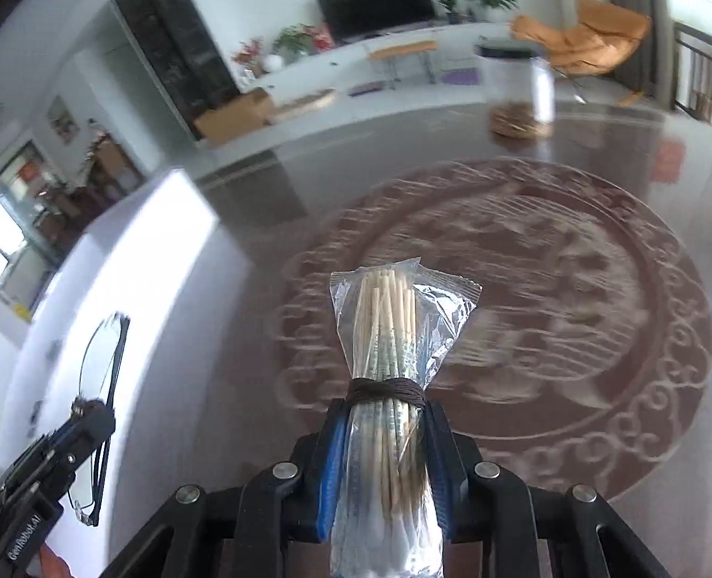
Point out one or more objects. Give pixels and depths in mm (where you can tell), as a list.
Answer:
- glasses [106,354]
- clear lidded jar [520,95]
- round medallion [589,301]: 183 mm

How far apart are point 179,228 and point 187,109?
134.50 inches

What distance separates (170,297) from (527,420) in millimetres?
378

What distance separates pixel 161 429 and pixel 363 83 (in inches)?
112.22

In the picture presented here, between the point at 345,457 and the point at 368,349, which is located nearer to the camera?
the point at 345,457

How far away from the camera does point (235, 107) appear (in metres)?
2.460

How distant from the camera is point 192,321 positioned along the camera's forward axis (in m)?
0.318

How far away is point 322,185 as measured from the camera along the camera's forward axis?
39.1 cm

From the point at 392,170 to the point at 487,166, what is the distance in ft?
0.359

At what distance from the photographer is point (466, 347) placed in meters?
0.196

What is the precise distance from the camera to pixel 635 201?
22.3 centimetres

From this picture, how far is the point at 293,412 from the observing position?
21.0 cm

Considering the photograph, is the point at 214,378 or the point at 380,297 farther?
the point at 214,378

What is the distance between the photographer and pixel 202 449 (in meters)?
0.215

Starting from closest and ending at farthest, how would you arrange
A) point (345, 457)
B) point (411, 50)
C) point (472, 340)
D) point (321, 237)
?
point (345, 457) < point (472, 340) < point (321, 237) < point (411, 50)

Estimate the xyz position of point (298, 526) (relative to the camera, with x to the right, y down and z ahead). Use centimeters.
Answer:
(-1.5, 5.5, 6.1)

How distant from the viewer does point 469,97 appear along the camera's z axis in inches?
71.26

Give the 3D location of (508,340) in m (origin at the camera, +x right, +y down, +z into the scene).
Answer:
(0.097, 0.032, 0.189)
